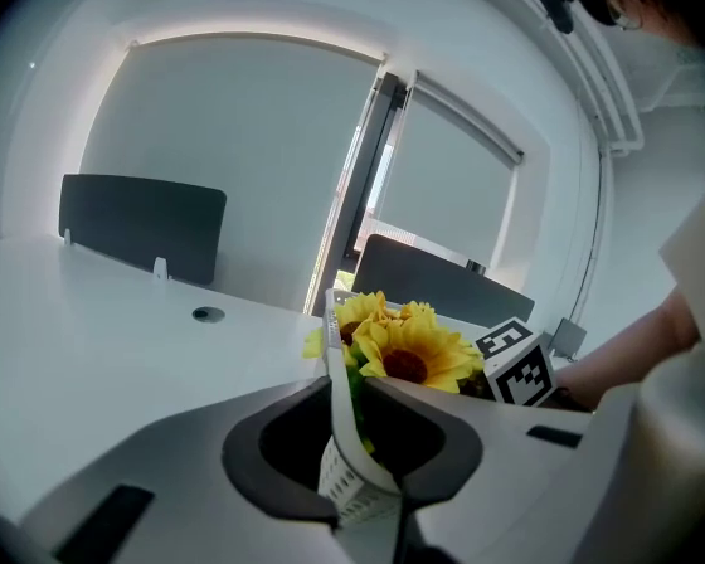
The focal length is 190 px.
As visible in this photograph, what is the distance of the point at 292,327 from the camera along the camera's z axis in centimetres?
40.0

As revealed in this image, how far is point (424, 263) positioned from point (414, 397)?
0.450 m

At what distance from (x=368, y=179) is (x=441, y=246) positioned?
404mm

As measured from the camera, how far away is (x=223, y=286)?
57.4 centimetres

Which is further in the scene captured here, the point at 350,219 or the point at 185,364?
the point at 350,219

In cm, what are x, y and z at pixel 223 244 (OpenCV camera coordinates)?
(-42.0, -12.4, 54.2)

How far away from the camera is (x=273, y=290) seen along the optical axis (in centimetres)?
61.7

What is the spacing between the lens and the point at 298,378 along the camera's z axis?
0.858ft

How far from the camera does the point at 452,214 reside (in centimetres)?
73.1

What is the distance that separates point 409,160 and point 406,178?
0.241 feet

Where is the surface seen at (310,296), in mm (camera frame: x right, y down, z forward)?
(-167, 57, 739)

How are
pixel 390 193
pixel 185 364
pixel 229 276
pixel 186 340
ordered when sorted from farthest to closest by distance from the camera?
pixel 390 193 → pixel 229 276 → pixel 186 340 → pixel 185 364

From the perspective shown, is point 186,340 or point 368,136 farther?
point 368,136

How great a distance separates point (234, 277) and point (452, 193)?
0.897 m

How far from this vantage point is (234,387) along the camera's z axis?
20.0 centimetres

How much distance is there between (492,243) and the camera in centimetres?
81.7

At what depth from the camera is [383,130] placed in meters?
0.643
